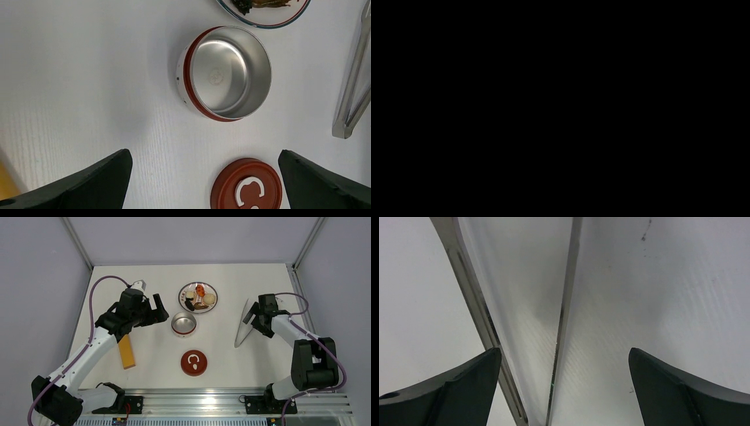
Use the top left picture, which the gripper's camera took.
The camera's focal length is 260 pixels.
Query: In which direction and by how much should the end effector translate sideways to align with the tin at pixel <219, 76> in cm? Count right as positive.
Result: +1.3
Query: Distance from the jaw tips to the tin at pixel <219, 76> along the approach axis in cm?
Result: 19.5
